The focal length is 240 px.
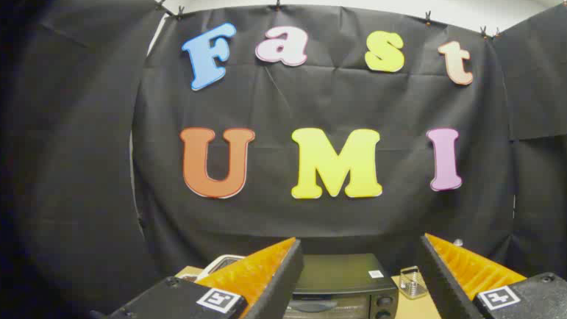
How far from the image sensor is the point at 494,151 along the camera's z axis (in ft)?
2.561

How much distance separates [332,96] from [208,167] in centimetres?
59.8

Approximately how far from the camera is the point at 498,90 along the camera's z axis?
0.799 metres

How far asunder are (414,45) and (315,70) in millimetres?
543

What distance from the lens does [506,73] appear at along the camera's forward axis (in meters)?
0.766

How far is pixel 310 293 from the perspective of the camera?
16.66 inches

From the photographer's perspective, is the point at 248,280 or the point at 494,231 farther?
the point at 494,231

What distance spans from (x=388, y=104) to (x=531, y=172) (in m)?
0.771

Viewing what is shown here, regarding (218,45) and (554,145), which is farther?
(218,45)

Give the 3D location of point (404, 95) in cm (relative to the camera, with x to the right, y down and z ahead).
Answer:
(51.4, -32.8, 91.7)

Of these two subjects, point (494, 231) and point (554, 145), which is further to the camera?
point (494, 231)

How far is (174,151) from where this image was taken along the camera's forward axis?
3.090 ft

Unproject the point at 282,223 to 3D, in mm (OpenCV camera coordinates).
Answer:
(-16, 261, 850)

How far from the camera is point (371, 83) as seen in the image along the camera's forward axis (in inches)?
37.20

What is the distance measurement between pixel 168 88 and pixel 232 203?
665 mm

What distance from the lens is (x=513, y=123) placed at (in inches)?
29.26

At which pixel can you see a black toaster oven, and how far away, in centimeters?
[342,292], 41.4 centimeters

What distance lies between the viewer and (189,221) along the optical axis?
880 mm

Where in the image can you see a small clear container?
[412, 283]
